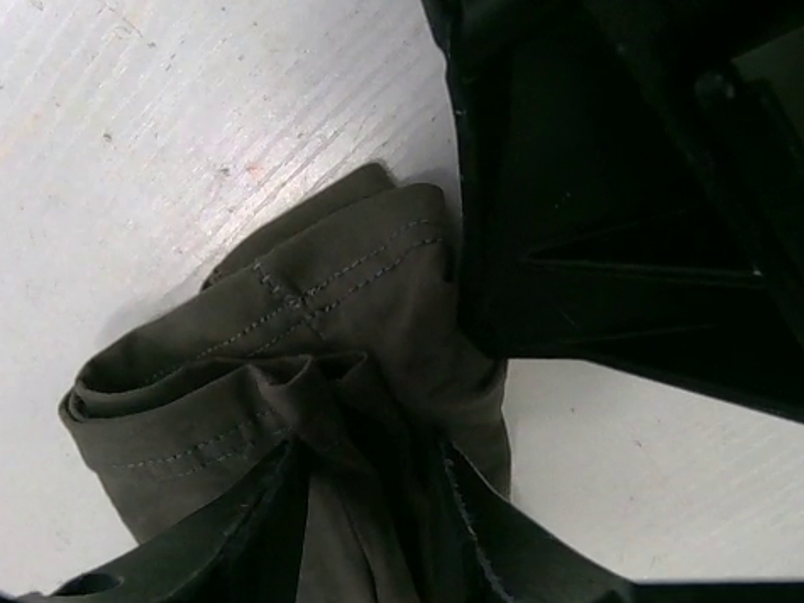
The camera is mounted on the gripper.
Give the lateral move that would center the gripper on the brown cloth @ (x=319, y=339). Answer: Left 0.4 inches.
